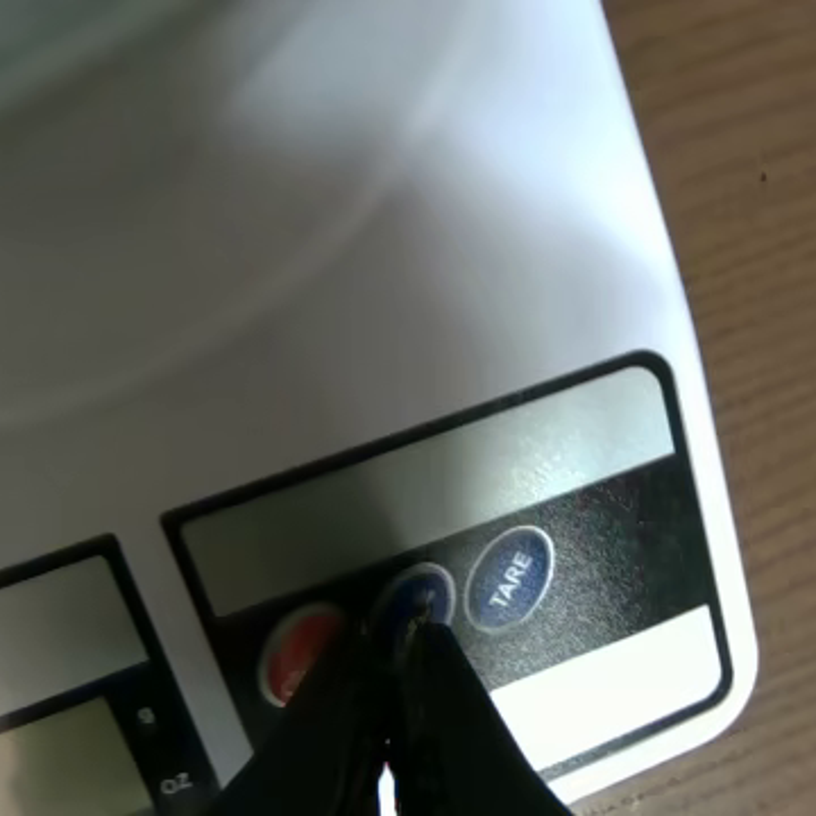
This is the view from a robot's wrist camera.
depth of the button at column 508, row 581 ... 9.8 centimetres
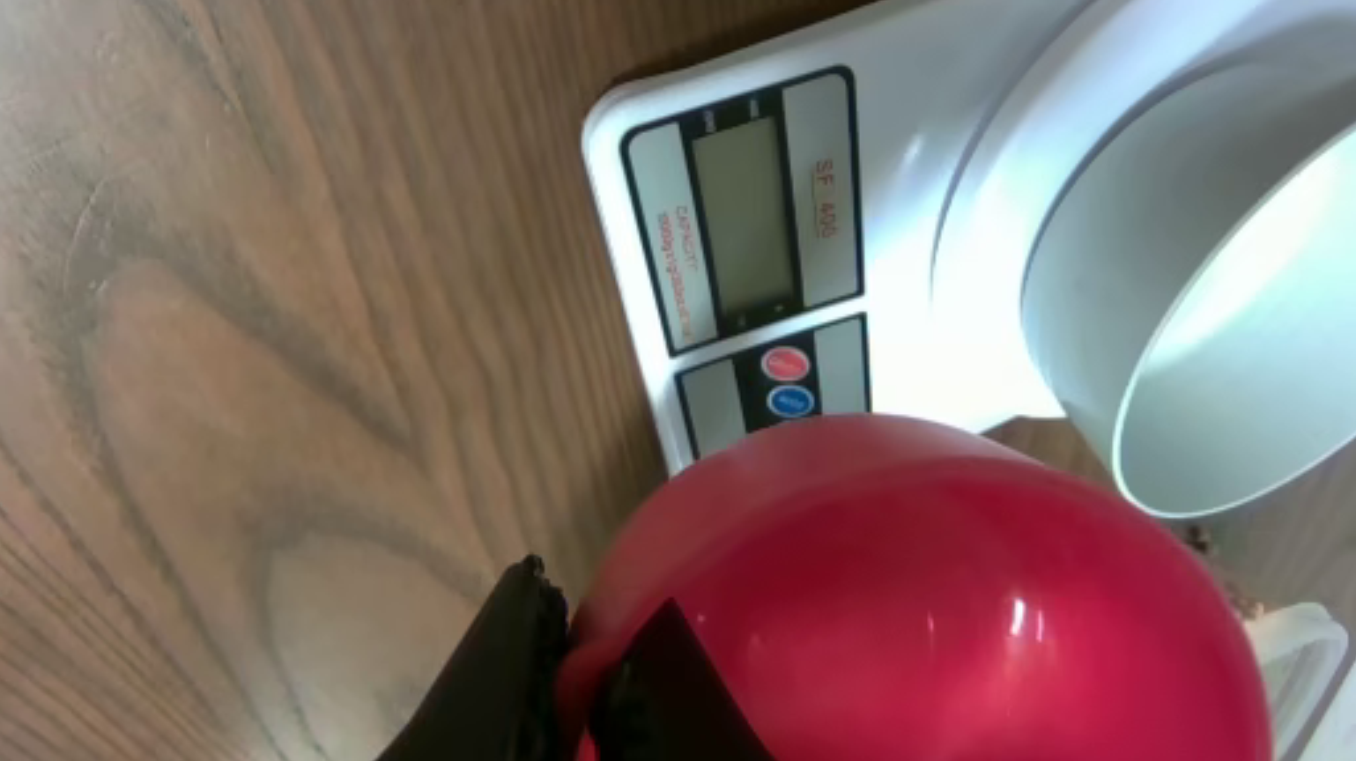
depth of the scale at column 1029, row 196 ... 21.3 centimetres
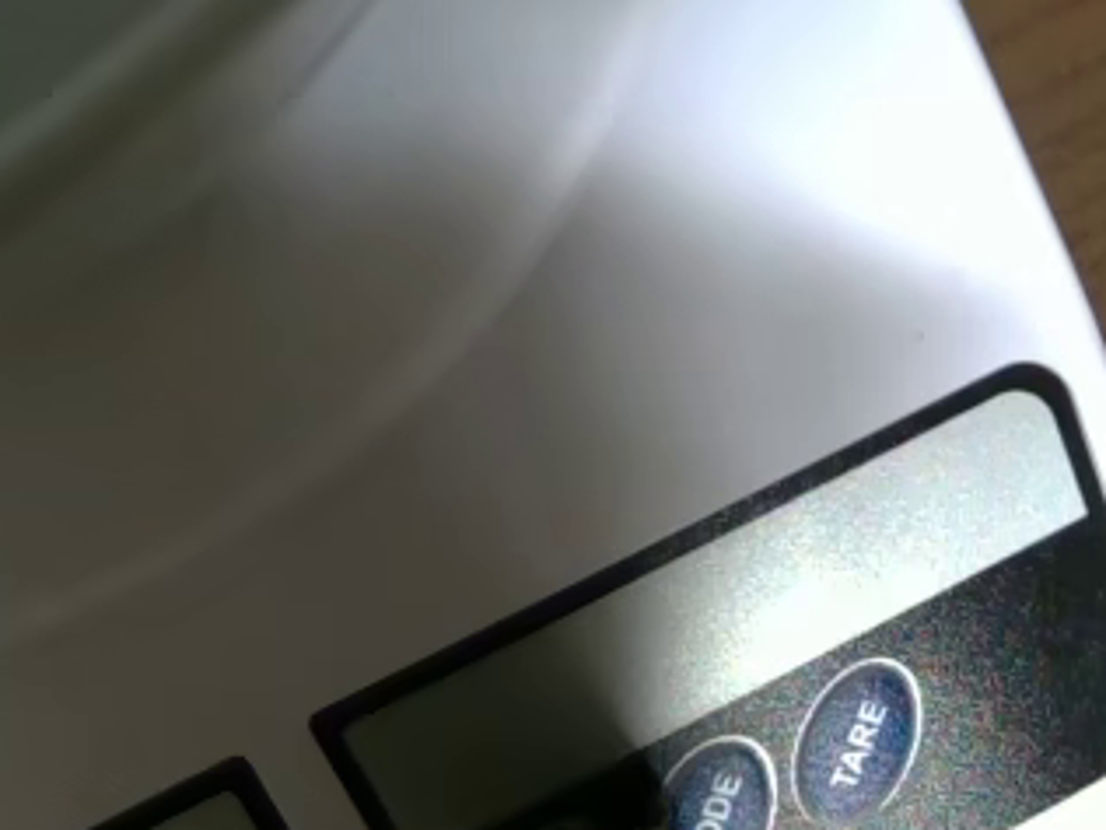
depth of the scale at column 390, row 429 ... 8.7 centimetres
